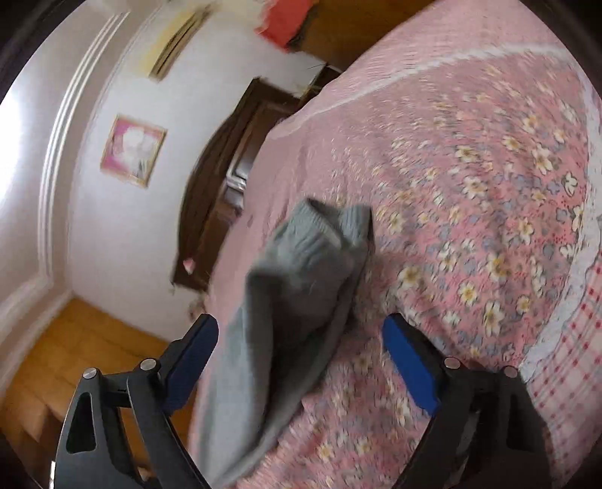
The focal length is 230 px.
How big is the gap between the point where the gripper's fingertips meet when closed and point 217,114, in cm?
220.4

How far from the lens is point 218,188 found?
1899 millimetres

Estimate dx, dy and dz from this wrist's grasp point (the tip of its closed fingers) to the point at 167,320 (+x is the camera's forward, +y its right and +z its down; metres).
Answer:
(2.122, -1.509, 0.764)

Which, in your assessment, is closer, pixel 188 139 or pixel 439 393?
pixel 439 393

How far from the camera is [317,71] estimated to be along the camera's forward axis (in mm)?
1775

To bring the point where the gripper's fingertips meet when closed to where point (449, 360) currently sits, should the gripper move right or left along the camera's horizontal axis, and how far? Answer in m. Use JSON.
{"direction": "right", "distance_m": 0.050}

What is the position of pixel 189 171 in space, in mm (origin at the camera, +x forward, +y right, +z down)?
(1881, -1015, -718)

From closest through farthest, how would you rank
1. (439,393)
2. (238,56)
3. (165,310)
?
(439,393) → (238,56) → (165,310)

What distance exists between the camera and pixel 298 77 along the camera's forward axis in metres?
1.773

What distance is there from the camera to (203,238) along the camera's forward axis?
1972 mm

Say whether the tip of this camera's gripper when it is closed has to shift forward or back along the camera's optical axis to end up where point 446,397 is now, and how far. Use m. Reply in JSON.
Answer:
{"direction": "back", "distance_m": 0.081}

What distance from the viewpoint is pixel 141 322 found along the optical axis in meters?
2.208

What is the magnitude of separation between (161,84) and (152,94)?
0.138m

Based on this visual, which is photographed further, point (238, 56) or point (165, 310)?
point (165, 310)

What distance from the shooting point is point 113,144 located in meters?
1.602

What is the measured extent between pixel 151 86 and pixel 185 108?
0.531 m

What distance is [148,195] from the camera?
1.855 meters

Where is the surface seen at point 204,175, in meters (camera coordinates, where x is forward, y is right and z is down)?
(1.846, -0.840, -0.649)

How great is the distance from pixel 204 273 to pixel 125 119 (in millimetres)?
1819

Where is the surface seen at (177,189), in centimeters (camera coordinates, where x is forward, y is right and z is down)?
(190.4, -115.1, -56.5)

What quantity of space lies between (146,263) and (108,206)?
759 mm

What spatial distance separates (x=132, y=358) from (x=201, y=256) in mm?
1476

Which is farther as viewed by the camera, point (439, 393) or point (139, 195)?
point (139, 195)

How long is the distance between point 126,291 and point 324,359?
110.26 inches

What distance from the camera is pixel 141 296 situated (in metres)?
2.122

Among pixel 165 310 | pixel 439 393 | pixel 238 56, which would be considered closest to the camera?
pixel 439 393

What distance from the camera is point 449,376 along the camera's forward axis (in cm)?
5.5
